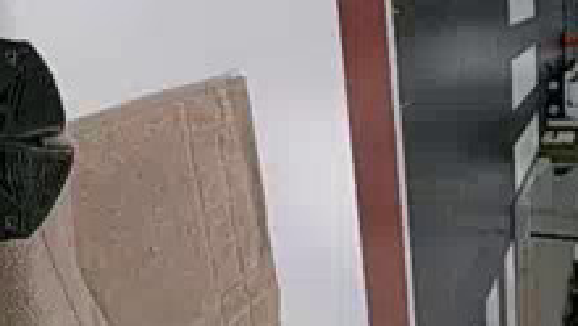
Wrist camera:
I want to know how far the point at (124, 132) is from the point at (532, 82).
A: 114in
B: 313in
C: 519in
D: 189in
B
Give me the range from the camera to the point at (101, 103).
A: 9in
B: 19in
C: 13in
C
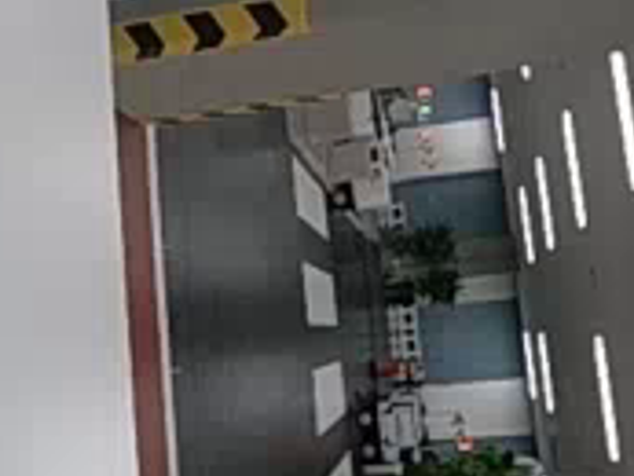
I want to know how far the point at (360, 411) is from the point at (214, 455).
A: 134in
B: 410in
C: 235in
C
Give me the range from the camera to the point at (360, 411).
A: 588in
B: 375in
B
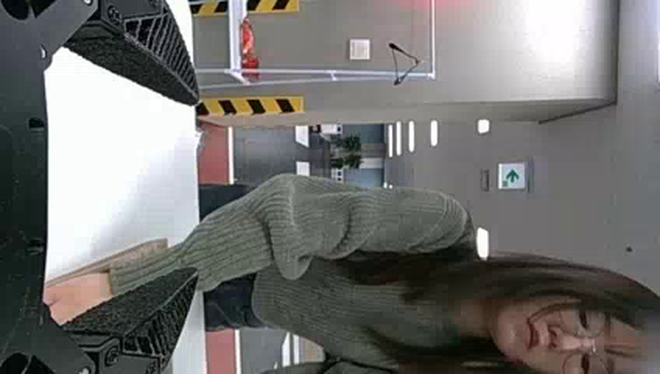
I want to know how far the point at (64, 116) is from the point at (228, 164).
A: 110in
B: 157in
A
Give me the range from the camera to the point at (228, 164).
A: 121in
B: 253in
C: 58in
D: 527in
A
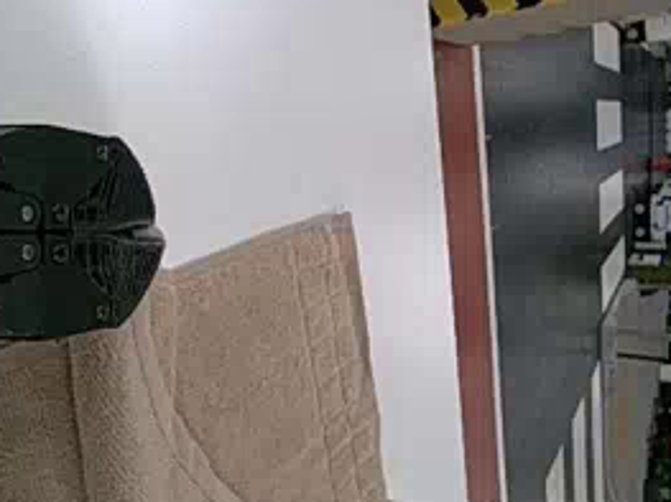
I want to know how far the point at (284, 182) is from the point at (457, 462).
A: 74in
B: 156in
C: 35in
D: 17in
D
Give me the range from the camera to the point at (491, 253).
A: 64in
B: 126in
B
